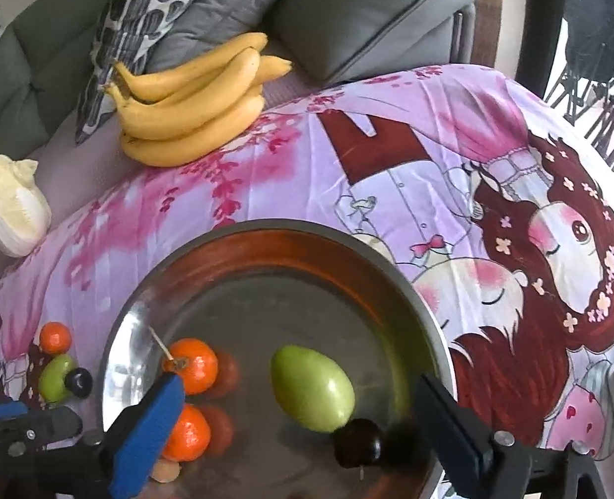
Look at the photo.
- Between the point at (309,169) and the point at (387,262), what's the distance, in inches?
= 5
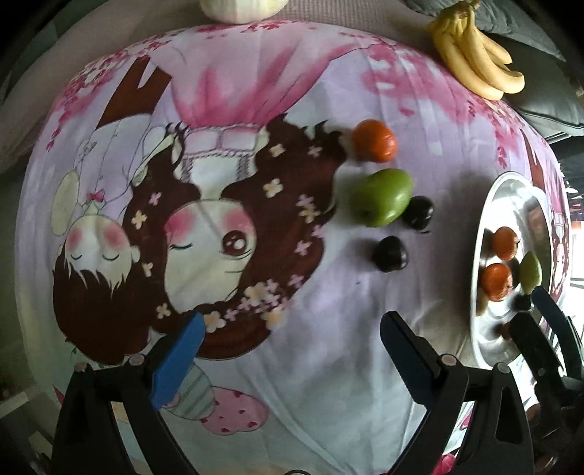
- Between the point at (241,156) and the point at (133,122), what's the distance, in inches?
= 5
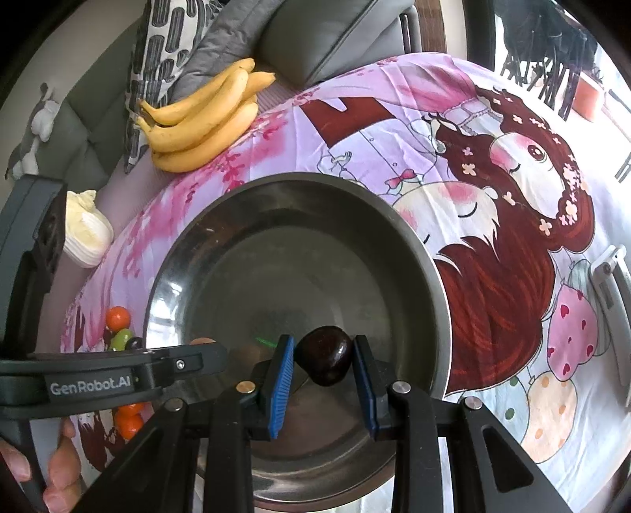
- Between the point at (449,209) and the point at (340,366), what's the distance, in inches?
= 5
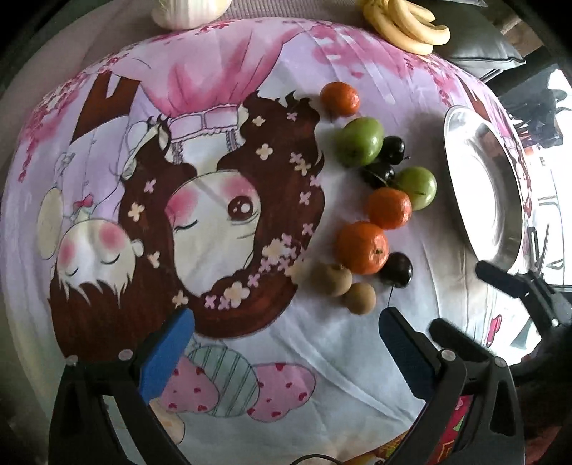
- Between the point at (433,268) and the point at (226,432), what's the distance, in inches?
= 11
